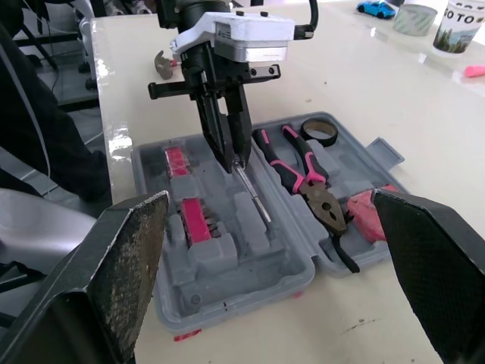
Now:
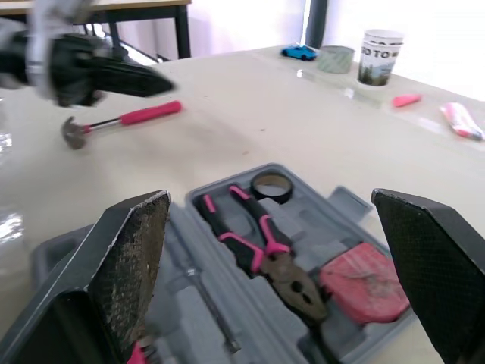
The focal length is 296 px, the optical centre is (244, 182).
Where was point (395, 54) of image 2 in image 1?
[481, 19]
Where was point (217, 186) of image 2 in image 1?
[273, 124]
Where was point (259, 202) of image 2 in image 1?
[306, 142]
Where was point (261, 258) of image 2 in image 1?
[301, 182]
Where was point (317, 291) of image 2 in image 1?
[342, 212]
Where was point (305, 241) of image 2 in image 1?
[339, 177]
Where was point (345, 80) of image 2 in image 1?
[420, 43]
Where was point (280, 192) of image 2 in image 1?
[325, 137]
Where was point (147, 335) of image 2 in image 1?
[211, 218]
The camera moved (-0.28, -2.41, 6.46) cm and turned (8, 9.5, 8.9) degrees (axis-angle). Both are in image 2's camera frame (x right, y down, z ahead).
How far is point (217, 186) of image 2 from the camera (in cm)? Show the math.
In image 1: (273, 124)
Lens distortion: small
Without the rotation = (273, 124) rotated by (-8, -9.5, -8.9) degrees = (218, 166)
Disparity in y = 166 - 186 = -20 px
Pixels from centre = 166 - 182 = -16 px
Depth = (focal length × move down - pixels from centre × move ahead) / disparity = (296 × (-2.41) - (-16) × 6.46) / (-20) = (-713.36 - (-103.36)) / (-20) = -610 / (-20) = 30.5 cm
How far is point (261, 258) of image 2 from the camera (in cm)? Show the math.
In image 1: (301, 182)
Lens distortion: small
Without the rotation = (301, 182) rotated by (-8, -9.5, -8.9) degrees = (254, 218)
Disparity in y = 218 - 258 = -40 px
Pixels from centre = 218 - 182 = 36 px
Depth = (focal length × move down - pixels from centre × move ahead) / disparity = (296 × (-2.41) - 36 × 6.46) / (-40) = (-713.36 - 232.56) / (-40) = -945.92 / (-40) = 23.6 cm
